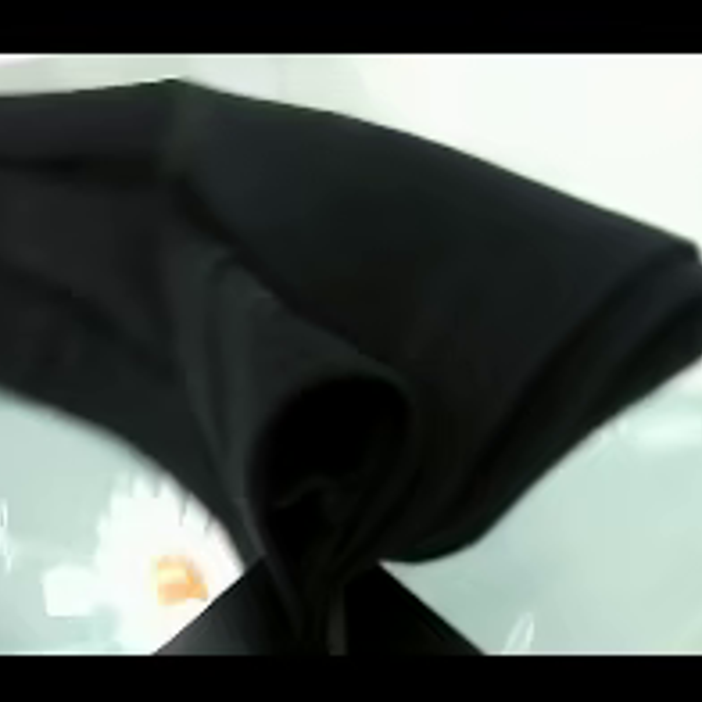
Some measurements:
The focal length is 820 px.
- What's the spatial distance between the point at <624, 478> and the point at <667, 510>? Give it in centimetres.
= 1.9
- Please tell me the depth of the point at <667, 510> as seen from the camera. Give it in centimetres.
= 31.7
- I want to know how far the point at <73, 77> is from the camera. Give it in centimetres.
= 40.1
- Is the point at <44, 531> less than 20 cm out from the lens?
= No.
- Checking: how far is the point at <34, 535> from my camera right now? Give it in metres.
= 0.451
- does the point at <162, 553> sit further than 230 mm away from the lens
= Yes.
